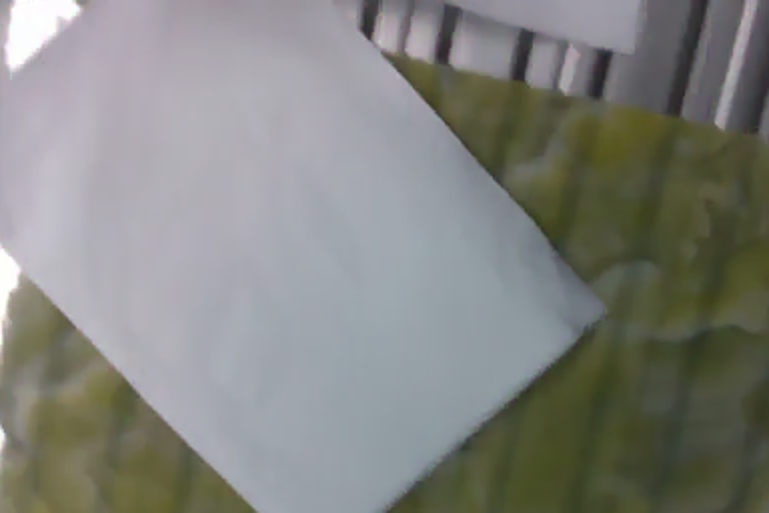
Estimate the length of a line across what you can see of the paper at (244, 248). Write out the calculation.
Physical size ≈ 20.0 cm
Endpoints: (117, 365), (414, 94)
Size in pixels = √((414 - 117)² + (365 - 94)²) = 402 px
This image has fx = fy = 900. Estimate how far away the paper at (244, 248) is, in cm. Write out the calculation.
Distance from the camera = focal length × physical size / size in pixels = 900 × 20.0 / 402 = 44.8 cm
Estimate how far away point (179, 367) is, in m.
0.453
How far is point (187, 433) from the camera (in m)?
0.456
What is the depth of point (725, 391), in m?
0.453
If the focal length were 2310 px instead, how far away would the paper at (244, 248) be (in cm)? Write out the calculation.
Distance from the camera = focal length × physical size / size in pixels = 2310 × 20.0 / 402 = 114.9 cm
